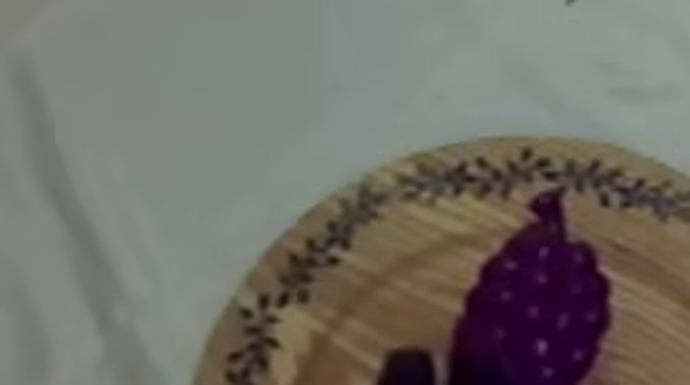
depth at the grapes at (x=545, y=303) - 44.8cm
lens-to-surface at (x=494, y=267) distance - 47.4cm
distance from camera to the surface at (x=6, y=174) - 61.5cm
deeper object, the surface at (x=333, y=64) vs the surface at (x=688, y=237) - the surface at (x=333, y=64)
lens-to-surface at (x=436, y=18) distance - 59.5cm
